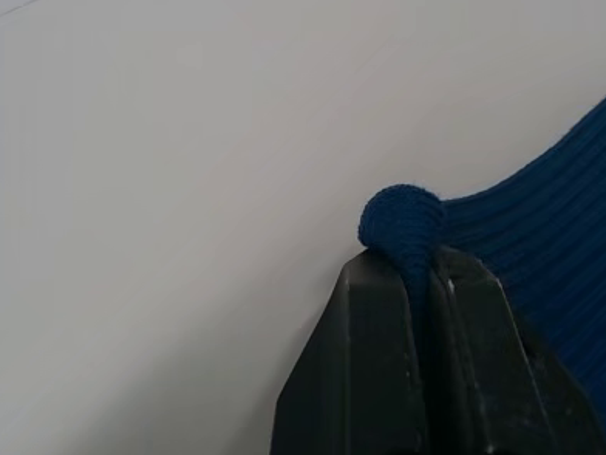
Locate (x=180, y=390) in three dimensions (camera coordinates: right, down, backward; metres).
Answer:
(-0.020, 0.027, -0.104)

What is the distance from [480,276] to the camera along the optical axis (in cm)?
7.6

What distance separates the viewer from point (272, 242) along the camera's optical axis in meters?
0.120

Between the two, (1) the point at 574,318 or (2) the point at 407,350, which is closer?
(2) the point at 407,350

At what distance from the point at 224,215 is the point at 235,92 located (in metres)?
0.040

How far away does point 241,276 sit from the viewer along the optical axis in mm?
116

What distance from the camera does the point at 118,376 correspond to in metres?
0.106

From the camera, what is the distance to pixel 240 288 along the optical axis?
0.375 ft

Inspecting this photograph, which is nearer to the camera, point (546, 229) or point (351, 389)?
point (351, 389)

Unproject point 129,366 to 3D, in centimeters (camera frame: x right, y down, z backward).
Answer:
(-2.9, 2.3, -10.7)

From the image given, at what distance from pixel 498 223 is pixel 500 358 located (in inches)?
1.70

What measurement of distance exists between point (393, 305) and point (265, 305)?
0.044 meters

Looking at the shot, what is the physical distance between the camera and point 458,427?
0.200 ft

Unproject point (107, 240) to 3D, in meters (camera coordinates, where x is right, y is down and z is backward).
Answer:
(-0.038, 0.002, -0.122)

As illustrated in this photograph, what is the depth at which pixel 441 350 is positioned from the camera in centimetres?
6.9

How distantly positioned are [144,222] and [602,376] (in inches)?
3.47

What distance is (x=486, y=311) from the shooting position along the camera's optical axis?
0.070 metres

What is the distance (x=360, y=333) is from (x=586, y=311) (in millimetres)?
52

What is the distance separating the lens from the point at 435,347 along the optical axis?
70 mm

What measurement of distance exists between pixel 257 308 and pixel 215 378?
1.4 centimetres
